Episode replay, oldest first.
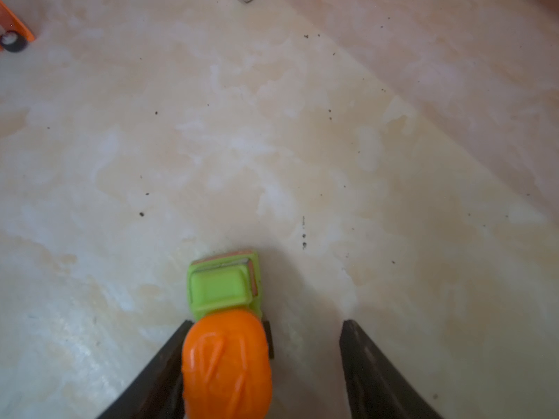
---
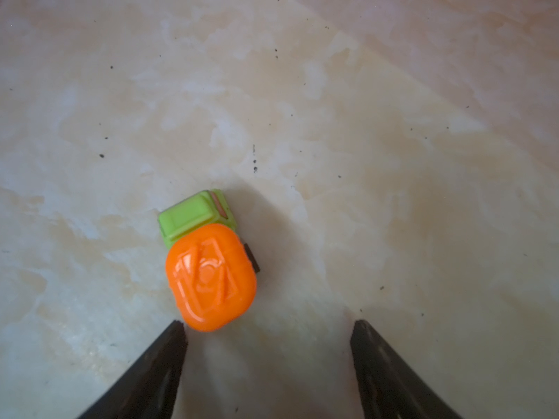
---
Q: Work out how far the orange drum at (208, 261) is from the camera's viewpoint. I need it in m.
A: Approximately 0.072 m.
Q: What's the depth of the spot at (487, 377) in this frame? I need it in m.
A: Approximately 0.105 m.
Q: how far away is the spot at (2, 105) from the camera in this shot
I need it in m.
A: Approximately 0.117 m.
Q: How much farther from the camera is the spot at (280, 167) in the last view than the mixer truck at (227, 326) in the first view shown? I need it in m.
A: 0.051 m.
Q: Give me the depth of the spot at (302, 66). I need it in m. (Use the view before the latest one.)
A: Approximately 0.138 m.
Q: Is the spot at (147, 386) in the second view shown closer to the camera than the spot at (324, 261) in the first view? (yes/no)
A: Yes.
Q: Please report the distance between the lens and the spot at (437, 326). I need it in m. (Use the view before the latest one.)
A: Approximately 0.111 m.
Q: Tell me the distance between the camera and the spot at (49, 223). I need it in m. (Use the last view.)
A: Approximately 0.106 m.
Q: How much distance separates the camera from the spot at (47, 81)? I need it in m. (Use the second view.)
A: Approximately 0.122 m.
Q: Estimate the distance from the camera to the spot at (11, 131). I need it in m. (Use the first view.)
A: Approximately 0.111 m.
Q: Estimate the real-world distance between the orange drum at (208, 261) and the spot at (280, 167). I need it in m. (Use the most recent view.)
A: Approximately 0.064 m.
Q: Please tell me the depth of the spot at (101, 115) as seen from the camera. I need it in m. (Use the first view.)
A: Approximately 0.118 m.
